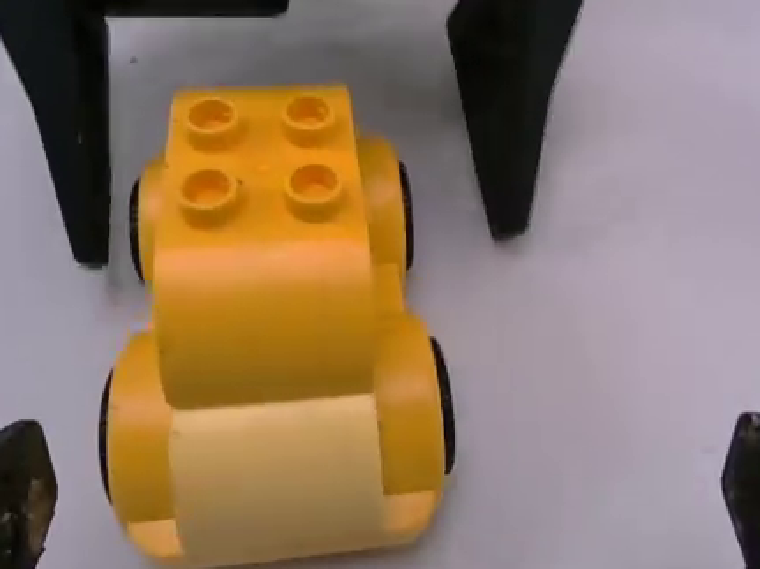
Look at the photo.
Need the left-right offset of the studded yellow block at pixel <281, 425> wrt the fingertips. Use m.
left 0.017
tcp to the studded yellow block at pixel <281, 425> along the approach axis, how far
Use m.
0.012
